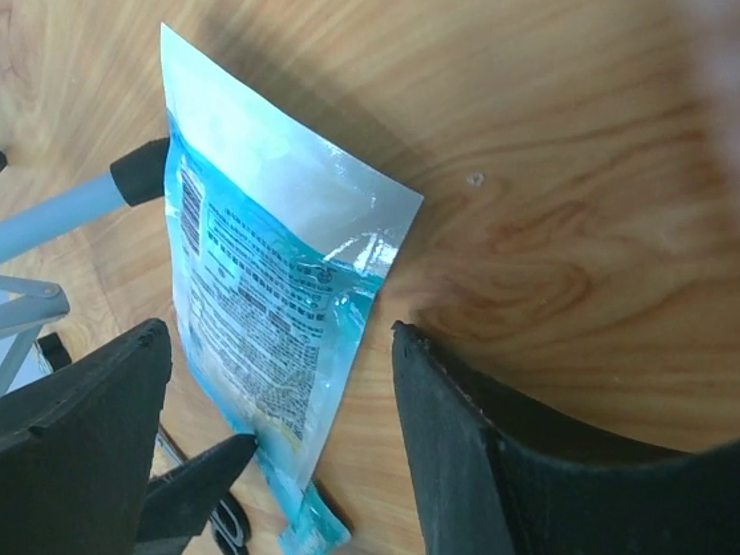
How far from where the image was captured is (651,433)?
0.374 feet

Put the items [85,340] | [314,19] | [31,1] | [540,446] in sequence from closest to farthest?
[540,446] → [314,19] → [31,1] → [85,340]

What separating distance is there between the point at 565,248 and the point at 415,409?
4.9 centimetres

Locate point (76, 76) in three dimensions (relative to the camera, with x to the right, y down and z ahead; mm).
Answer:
(-139, -96, 254)

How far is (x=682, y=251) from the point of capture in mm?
98

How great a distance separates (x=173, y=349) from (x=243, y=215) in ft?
0.49

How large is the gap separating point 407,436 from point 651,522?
101 mm

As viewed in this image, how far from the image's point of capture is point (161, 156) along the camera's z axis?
18.8 centimetres

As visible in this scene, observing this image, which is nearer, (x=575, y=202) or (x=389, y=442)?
(x=575, y=202)

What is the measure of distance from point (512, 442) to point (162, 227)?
20.7 cm

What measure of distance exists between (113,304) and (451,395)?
11.64 inches

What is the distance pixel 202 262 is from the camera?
0.612 ft

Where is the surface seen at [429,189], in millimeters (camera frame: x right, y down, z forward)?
(13, -20, 129)

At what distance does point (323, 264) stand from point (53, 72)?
8.62 inches

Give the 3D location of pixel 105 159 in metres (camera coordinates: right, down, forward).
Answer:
(-0.129, -0.058, 0.265)

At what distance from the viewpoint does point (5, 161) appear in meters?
0.41

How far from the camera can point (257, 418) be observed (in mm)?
224

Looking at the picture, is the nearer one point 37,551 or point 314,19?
point 37,551

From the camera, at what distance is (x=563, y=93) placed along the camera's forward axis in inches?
3.98

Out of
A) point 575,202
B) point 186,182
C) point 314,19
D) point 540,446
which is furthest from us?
point 186,182

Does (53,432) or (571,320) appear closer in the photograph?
(53,432)

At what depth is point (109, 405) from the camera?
3.92 inches

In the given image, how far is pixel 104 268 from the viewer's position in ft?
1.07
